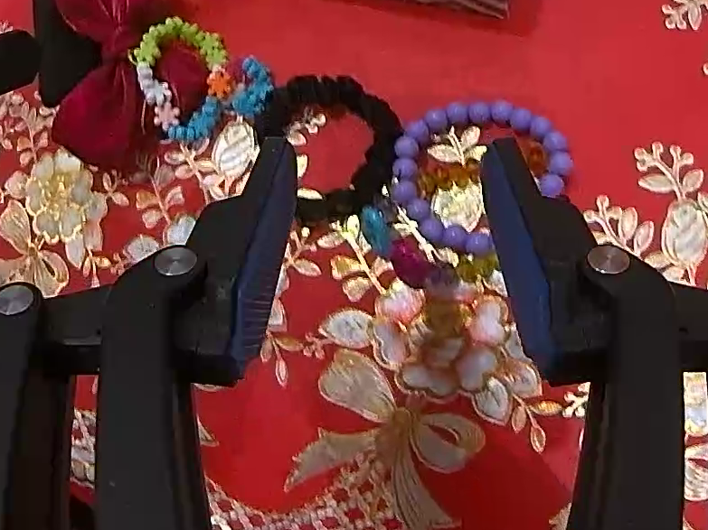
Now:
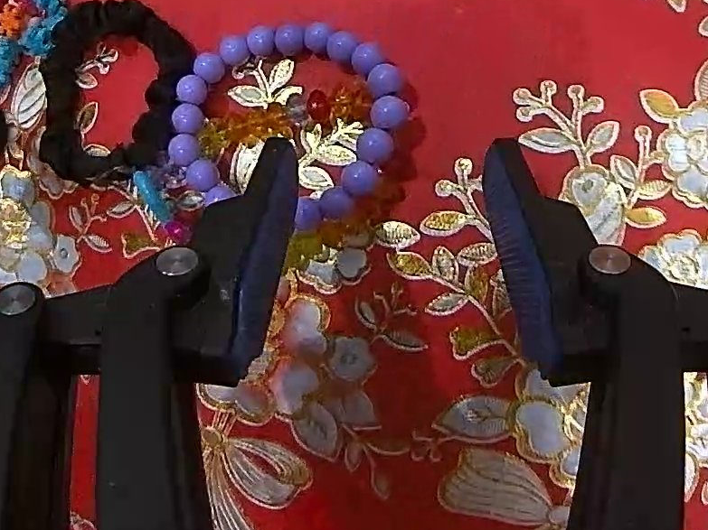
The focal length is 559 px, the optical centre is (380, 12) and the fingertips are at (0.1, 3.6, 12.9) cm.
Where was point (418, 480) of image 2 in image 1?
[566, 433]
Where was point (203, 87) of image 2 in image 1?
[416, 146]
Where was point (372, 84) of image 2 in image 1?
[547, 145]
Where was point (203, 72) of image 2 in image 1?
[415, 135]
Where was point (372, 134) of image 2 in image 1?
[548, 178]
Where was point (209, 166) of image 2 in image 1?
[424, 204]
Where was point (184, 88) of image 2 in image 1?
[402, 146]
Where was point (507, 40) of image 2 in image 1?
[631, 115]
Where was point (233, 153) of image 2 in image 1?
[434, 194]
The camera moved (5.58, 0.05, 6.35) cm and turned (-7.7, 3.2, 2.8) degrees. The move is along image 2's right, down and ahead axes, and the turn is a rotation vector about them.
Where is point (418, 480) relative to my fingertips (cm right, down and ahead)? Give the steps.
Same point in image 1: (566, 433)
Lens distortion: noticeable, but triangulation still works here
With the camera's turn undone = (566, 433) rotated by (7.7, -3.2, -2.8) degrees = (535, 312)
Shift in y = 312 − 480 = -168 px
Pixels from centre = 312 − 12 = 300 px
Depth = (focal length × move down − pixels from centre × move ahead) ÷ shift = (559 × 0.05 − 300 × 6.35) ÷ (-168) = (27.95 − 1905) ÷ (-168) = -1877.05 ÷ (-168) = 11.2 cm
Right of the camera ≈ 1.0 cm
Down from the camera ≈ 12.7 cm
From the fingertips = (right, down, depth) − fingertips = (1.0, 12.7, 11.2) − (0.1, 3.6, 12.9) = (0.9, 9.1, -1.7) cm
Between the fingers? no
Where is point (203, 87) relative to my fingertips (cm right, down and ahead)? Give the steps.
Same point in image 1: (416, 146)
Lens distortion: small
With the camera's turn undone = (416, 146) rotated by (7.7, -3.2, -2.8) degrees = (389, 67)
Shift in x = 389 − 203 = 186 px
Pixels from centre = 389 − 380 = 9 px
Depth = (focal length × move right − pixels from centre × move ahead) ÷ shift = (559 × 5.58 − 9 × 6.35) ÷ 186 = (3119.22 − 57.15) ÷ 186 = 3062.07 ÷ 186 = 16.5 cm
Right of the camera ≈ -5.5 cm
Down from the camera ≈ 2.3 cm
From the fingertips = (right, down, depth) − fingertips = (-5.5, 2.3, 16.5) − (0.1, 3.6, 12.9) = (-5.6, -1.3, 3.6) cm
Between the fingers? no
